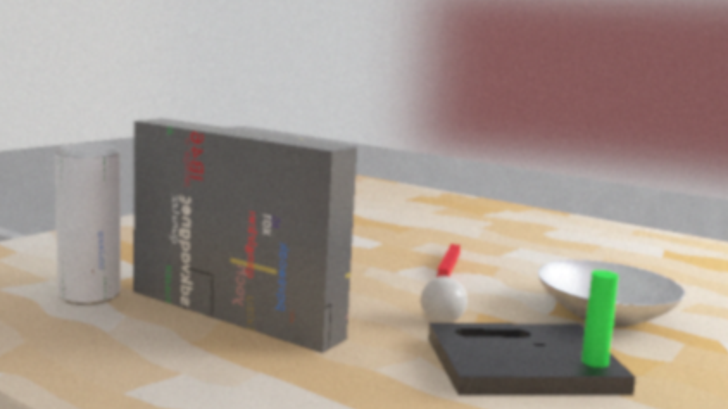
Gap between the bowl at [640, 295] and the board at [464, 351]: 2 centimetres
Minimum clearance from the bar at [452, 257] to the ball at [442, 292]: 10 centimetres
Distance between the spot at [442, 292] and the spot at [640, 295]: 21 centimetres
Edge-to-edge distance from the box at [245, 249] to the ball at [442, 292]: 8 centimetres
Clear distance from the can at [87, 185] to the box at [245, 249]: 1 centimetre
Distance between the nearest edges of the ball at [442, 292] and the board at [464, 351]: 2 centimetres
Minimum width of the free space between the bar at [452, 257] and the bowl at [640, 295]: 9 centimetres
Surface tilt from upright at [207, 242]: 0°
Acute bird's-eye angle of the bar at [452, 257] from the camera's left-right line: 76°
